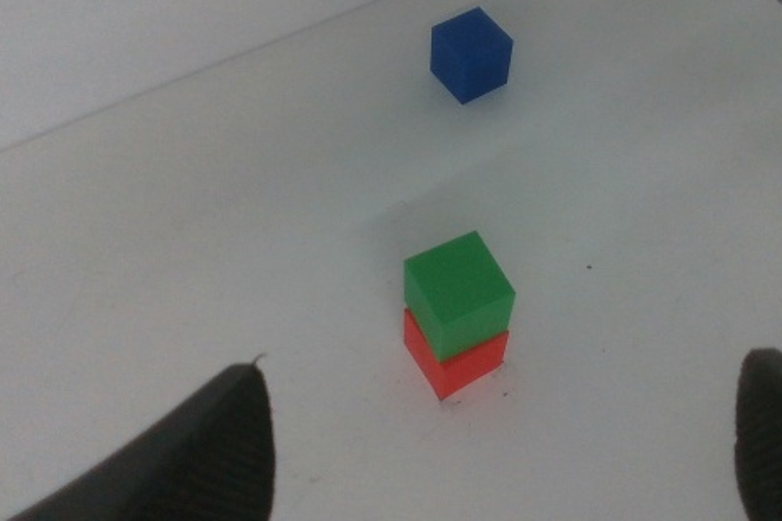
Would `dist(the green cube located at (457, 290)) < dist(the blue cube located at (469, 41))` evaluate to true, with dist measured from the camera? yes
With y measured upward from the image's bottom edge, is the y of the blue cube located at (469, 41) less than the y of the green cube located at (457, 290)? no
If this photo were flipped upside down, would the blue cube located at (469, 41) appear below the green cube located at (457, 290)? yes
